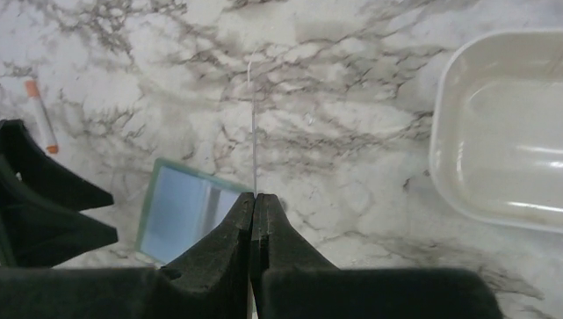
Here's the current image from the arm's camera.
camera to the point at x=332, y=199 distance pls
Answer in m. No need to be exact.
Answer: 0.32 meters
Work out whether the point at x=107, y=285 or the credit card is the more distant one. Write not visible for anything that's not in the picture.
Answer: the credit card
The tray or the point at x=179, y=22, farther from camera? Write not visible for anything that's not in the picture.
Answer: the point at x=179, y=22
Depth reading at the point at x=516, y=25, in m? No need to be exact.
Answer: 0.27 meters
